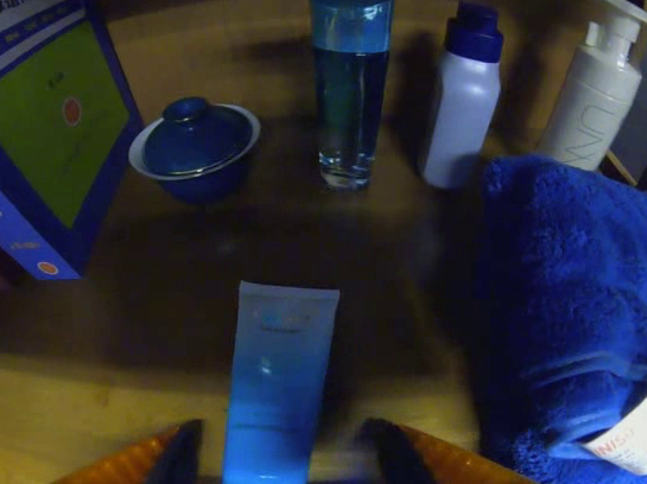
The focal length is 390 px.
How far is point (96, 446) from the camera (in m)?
0.151
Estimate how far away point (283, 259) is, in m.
0.200
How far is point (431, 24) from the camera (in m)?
0.183
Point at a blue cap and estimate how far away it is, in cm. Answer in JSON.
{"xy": [353, 13], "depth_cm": 11.4}
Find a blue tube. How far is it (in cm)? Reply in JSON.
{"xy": [278, 411], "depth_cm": 13.3}
